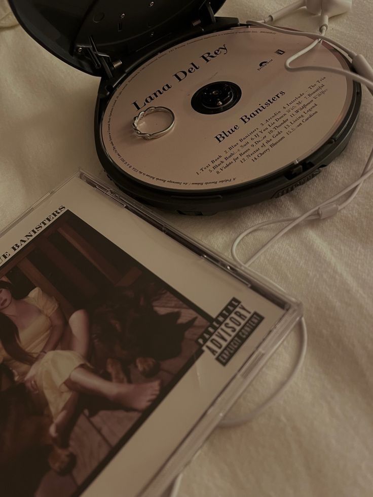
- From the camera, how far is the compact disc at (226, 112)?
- 31.1 cm
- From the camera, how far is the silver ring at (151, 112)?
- 32.2 cm
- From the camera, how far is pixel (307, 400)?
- 25.0 cm
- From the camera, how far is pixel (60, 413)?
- 25.3 cm
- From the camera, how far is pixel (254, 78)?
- 32.2 cm
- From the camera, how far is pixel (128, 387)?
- 25.2 cm
